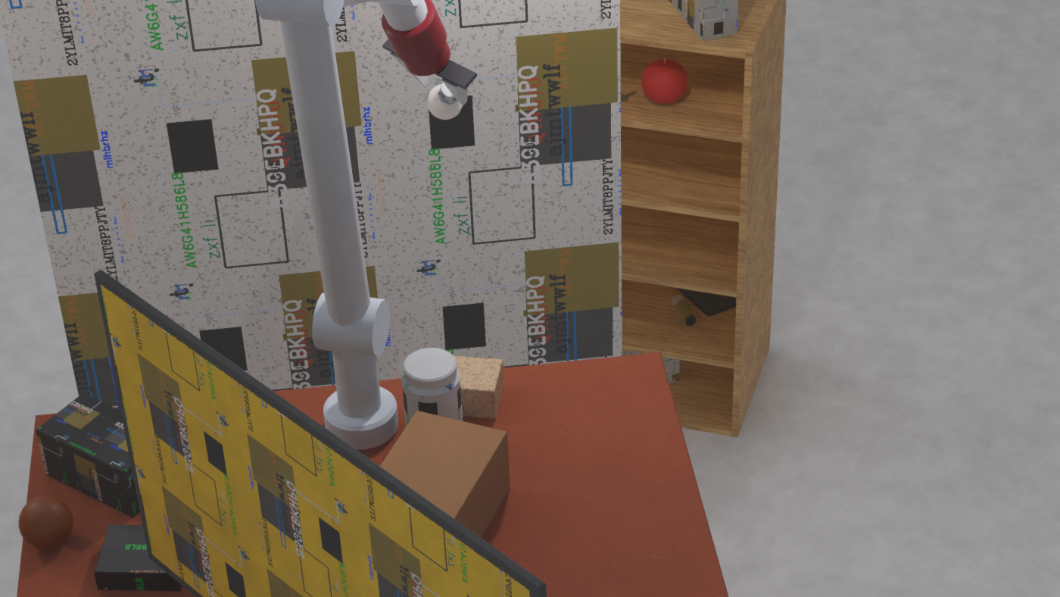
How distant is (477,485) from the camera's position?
85.65 inches

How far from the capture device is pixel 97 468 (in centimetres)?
225.1

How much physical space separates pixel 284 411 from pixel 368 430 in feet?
1.930

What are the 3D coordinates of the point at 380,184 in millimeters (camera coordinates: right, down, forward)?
(-194, -148, 2709)

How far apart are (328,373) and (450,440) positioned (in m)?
0.689

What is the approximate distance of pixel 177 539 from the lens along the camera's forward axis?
202.9cm

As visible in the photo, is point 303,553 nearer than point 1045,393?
Yes

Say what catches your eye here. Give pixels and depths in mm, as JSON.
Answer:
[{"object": "box", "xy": [90, 453], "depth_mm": 2249}, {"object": "bulb", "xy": [443, 103], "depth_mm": 2528}]

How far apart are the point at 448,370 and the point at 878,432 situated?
1.639 metres

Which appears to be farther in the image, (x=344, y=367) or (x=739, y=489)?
(x=739, y=489)

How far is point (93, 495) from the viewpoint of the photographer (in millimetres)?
2287

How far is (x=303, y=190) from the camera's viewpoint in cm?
270.0

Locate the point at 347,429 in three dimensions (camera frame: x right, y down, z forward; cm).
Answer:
(-20.2, 14.6, 232.2)

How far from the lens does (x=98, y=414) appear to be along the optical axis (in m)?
2.300

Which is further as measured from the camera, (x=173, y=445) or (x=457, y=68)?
(x=457, y=68)

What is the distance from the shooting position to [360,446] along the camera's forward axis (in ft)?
7.657

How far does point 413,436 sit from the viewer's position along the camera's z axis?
7.321 feet

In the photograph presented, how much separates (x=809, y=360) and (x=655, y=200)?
1.923 feet
